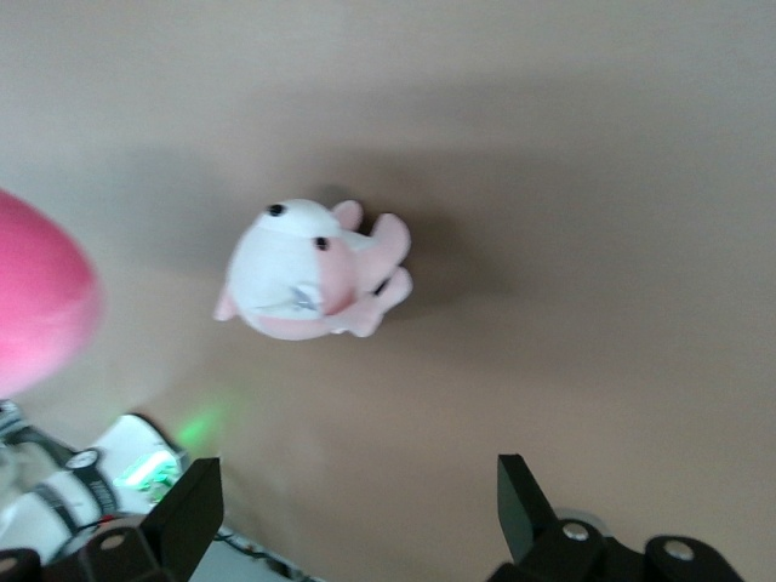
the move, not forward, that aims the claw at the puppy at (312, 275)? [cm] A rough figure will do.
left: 5 cm and up: 5 cm
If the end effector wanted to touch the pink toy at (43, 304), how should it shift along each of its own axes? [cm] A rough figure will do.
left: 16 cm, up: 5 cm and forward: 7 cm
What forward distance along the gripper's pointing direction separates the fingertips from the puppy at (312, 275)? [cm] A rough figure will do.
19 cm
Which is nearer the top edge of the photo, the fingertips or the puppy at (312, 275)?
the puppy at (312, 275)
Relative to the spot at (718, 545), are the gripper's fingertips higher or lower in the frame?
higher
